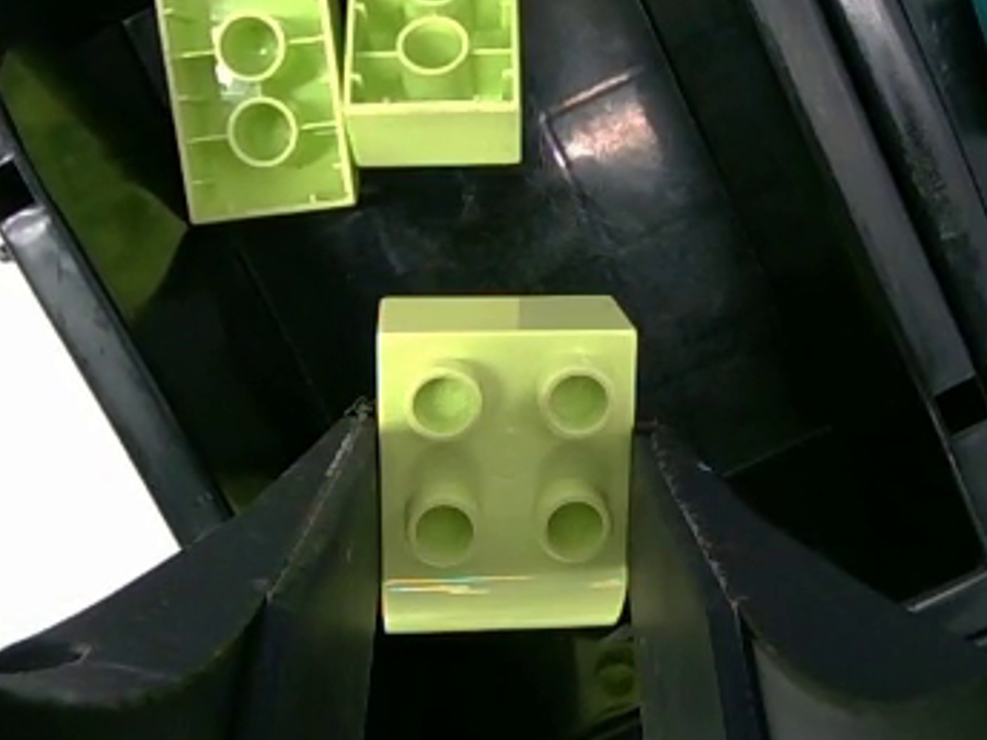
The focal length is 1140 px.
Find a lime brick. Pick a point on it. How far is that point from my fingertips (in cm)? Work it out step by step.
Where the fingertips would meet: pixel (503, 449), depth: about 14.9 cm
Lime brick: pixel (503, 388), depth: about 14.3 cm
Ahead = object depth - fingertip depth = 14.3 - 14.9 = -0.6 cm
Right of the fingertips: about 0.0 cm
Down from the fingertips: about -0.8 cm
Total distance = sqrt(ahead^2 + right^2 + down^2) = sqrt((-0.6)^2 + 0.0^2 + (-0.8)^2) = 1.0 cm
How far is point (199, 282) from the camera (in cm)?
20.5
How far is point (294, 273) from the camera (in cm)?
23.7
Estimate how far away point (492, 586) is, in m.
0.146
